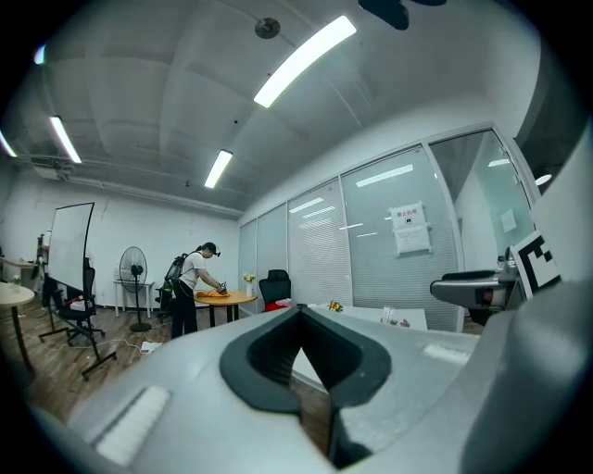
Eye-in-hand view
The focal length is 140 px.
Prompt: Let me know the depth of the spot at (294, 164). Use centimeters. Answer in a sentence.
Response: The distance from the camera to the spot at (294, 164) is 246.5 cm.

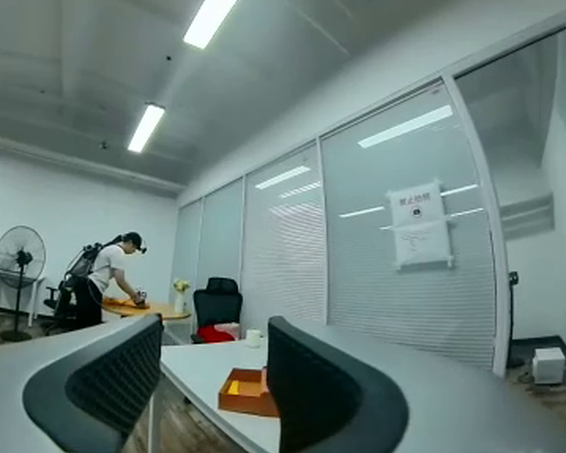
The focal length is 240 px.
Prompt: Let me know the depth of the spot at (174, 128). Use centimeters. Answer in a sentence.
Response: The distance from the camera to the spot at (174, 128) is 349.2 cm.

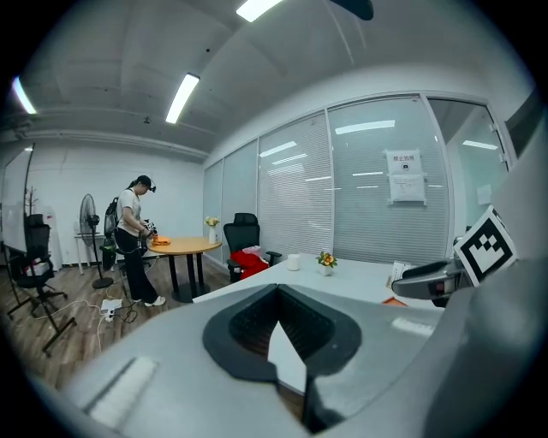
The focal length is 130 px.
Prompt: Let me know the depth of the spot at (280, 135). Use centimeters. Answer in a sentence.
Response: The distance from the camera to the spot at (280, 135) is 156.7 cm.

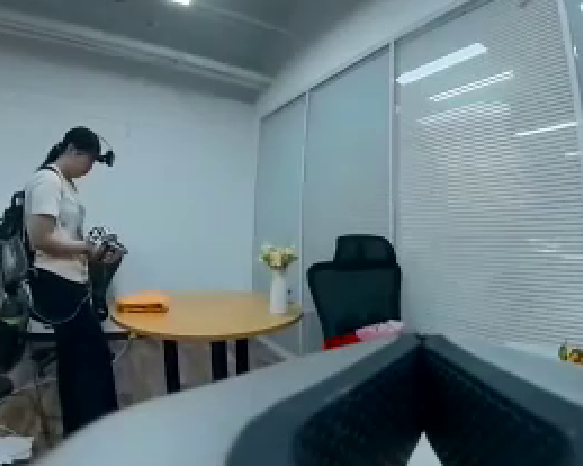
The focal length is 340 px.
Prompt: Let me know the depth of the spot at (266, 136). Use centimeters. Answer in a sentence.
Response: The distance from the camera to the spot at (266, 136) is 348.9 cm.

